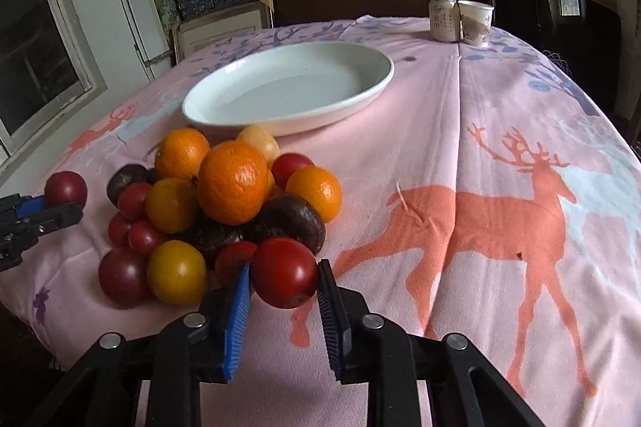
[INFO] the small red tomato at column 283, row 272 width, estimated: 28 mm
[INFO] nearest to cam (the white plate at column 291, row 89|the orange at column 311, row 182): the orange
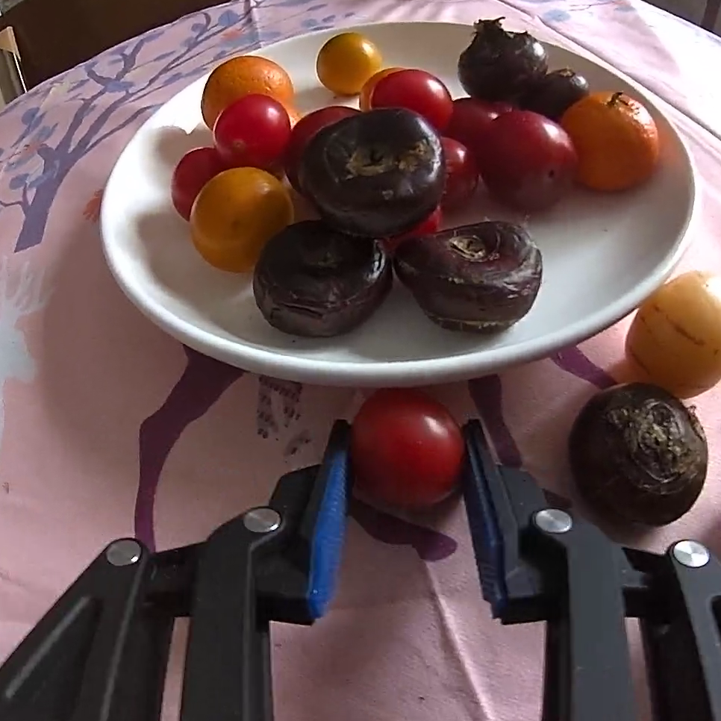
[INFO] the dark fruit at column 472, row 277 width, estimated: 40 mm
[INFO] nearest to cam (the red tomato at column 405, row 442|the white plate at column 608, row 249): the red tomato
